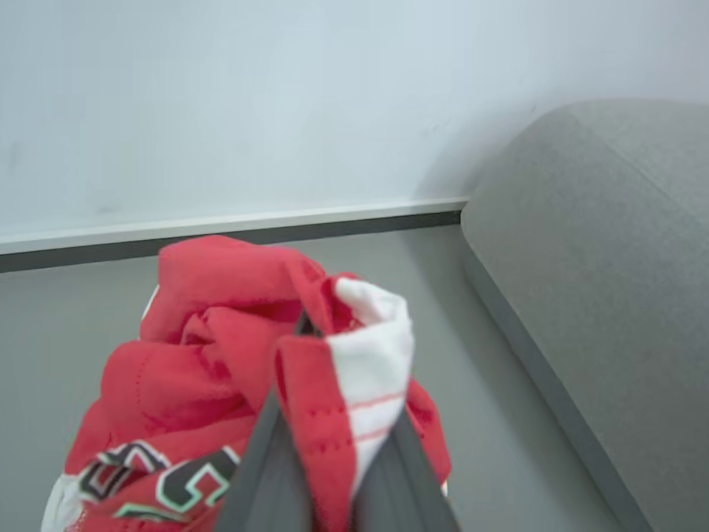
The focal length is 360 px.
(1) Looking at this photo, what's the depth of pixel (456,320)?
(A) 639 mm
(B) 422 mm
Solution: A
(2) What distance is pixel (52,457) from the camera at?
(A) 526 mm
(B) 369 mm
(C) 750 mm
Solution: B
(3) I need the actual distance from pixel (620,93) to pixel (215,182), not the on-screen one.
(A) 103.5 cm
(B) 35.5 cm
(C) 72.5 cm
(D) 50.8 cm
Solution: C
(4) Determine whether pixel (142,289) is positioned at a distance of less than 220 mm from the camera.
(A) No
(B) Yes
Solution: A
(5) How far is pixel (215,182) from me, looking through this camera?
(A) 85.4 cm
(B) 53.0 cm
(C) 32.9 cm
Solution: B
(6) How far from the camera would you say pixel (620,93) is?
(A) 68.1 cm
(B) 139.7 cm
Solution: A
